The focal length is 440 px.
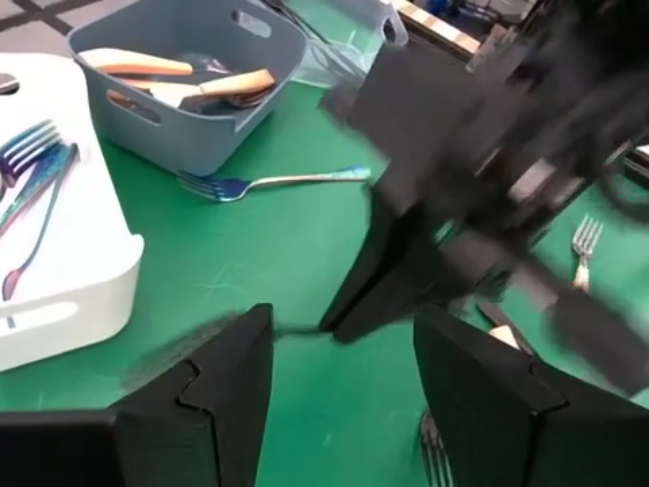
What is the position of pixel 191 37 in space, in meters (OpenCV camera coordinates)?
(-0.141, -0.217, 0.456)

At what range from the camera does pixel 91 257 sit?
0.293 m

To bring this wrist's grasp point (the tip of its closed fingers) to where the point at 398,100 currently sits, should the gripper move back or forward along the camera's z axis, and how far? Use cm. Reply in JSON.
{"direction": "forward", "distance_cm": 4.5}

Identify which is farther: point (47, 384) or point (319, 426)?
point (319, 426)

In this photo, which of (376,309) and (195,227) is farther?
(195,227)

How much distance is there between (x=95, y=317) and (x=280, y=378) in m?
0.126

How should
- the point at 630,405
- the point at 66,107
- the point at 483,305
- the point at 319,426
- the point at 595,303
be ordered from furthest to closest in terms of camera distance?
1. the point at 483,305
2. the point at 66,107
3. the point at 319,426
4. the point at 595,303
5. the point at 630,405

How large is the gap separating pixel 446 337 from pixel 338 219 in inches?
12.85

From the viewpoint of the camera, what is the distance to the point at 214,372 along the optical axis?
6.9cm

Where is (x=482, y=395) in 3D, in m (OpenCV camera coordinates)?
(0.026, 0.026, 0.075)

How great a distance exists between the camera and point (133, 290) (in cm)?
24.9

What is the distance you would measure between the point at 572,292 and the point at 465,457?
0.084 meters

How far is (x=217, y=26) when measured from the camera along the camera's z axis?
451mm

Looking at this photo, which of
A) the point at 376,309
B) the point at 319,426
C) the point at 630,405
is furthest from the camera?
the point at 319,426

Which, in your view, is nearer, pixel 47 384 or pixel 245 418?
pixel 245 418

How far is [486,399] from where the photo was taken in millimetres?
74

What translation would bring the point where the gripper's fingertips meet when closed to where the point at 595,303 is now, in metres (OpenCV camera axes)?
(0.079, -0.002, 0.028)

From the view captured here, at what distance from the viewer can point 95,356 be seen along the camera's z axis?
26.7 centimetres

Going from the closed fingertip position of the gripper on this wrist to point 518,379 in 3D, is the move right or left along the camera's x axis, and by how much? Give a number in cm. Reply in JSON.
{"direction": "right", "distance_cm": 2.5}

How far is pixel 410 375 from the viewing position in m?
0.334

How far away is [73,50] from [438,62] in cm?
30.0

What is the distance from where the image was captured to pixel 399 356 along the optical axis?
0.341m

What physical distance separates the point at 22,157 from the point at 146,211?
0.305 feet

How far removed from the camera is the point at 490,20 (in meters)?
2.562

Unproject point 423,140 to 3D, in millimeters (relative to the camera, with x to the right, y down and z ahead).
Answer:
(34, -35, 151)

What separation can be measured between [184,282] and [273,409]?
0.112 m

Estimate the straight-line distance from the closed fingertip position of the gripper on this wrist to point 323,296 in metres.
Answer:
0.243
